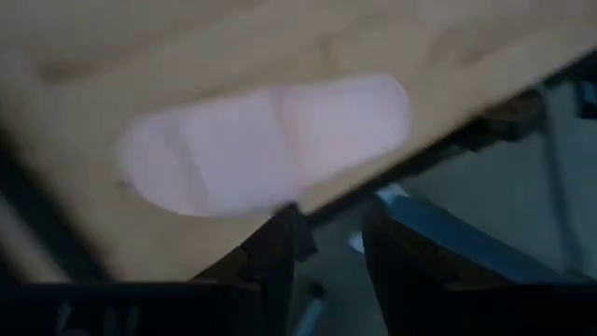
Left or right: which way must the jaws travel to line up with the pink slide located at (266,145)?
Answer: Left.
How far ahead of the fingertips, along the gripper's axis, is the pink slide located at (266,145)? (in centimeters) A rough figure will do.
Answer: About 18 centimeters.
